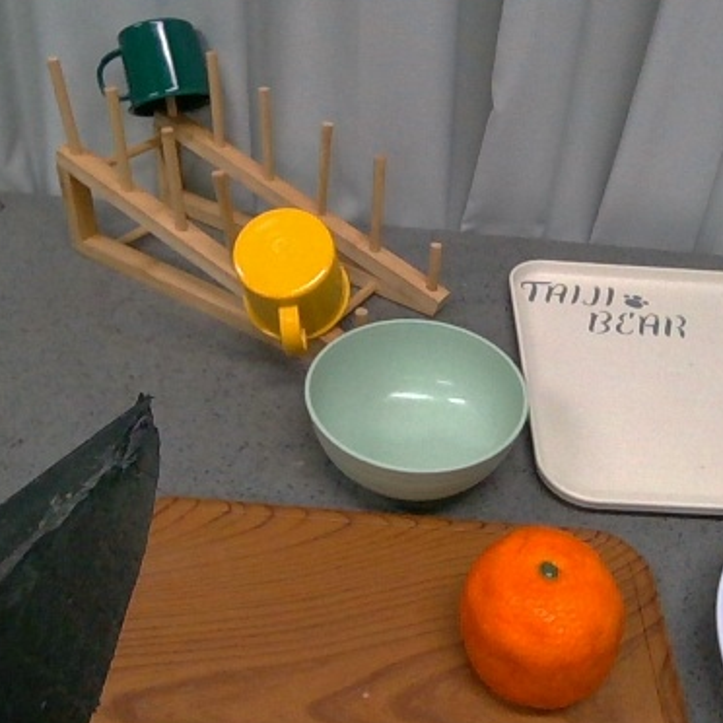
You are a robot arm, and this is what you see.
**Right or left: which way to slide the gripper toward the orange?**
Right

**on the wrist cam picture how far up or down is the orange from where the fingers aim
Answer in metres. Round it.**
0.21 metres down

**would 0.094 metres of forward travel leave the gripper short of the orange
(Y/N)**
Y

